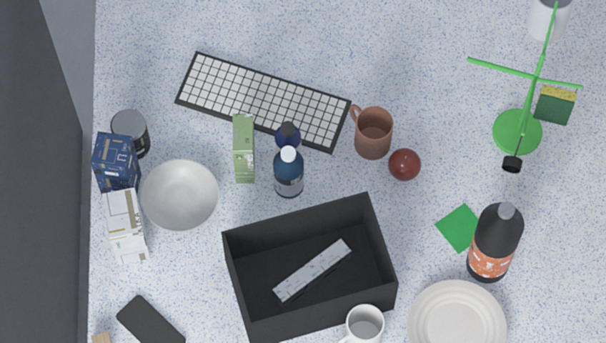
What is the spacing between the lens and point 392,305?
9.672 ft

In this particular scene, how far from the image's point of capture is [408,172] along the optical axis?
3035mm

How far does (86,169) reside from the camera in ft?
12.798

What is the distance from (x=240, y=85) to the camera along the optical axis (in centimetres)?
315.5

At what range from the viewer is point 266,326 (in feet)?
9.256

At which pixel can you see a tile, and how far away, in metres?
[458, 227], 3.044 metres

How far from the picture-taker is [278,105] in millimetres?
3137

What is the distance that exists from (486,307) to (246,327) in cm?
49.0

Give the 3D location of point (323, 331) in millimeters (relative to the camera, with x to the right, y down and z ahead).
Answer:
(41, 322, 2961)

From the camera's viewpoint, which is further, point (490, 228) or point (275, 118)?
point (275, 118)

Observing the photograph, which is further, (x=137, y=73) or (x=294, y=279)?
(x=137, y=73)

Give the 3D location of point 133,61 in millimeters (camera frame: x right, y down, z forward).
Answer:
(-369, -240, 3192)

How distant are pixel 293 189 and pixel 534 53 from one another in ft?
2.060

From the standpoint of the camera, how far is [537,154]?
10.202ft

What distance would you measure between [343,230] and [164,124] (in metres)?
0.450

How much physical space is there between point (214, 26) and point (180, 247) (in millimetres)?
518

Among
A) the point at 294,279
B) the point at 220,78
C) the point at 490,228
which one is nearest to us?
the point at 490,228

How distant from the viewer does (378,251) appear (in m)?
2.933
